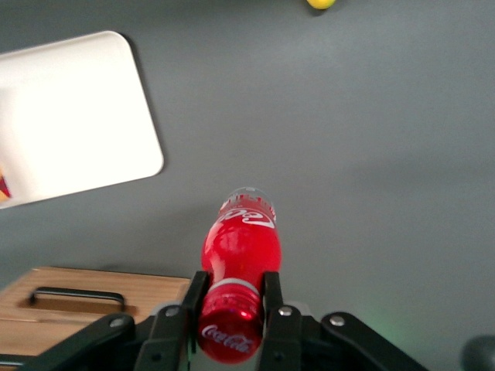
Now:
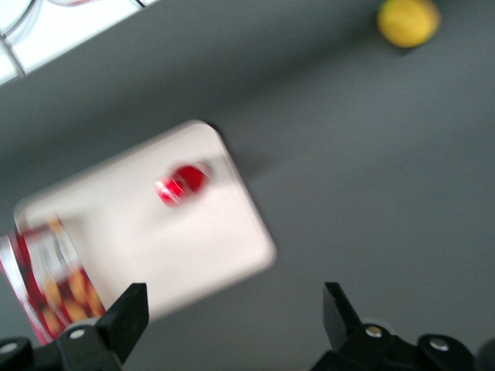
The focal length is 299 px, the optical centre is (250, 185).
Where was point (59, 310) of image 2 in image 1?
out of view
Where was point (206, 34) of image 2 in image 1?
out of view
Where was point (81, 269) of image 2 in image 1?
out of view
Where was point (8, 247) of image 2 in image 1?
out of view
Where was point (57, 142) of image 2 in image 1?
out of view
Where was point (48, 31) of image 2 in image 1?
out of view
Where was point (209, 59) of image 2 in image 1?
out of view
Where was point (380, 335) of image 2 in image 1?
on the gripper
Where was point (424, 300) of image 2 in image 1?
[300, 247]
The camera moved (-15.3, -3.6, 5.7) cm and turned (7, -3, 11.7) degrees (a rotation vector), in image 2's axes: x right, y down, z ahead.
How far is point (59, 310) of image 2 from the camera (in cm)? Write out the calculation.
In image 1: out of view, so can't triangulate
Depth by eye: about 47.0 cm
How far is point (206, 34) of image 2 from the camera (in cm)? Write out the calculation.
In image 1: out of view, so can't triangulate
Depth by eye: about 47.7 cm
